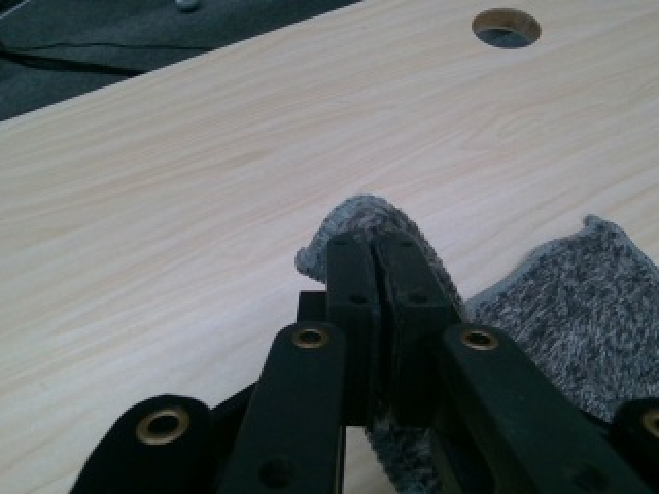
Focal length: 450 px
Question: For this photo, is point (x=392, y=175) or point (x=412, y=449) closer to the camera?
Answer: Point (x=412, y=449).

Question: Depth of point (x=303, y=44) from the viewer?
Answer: Around 33.6 cm.

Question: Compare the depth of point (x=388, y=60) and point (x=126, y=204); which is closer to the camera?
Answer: Point (x=126, y=204).

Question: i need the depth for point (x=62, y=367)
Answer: Around 22.0 cm.

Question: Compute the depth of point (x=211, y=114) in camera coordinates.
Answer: Around 30.4 cm.

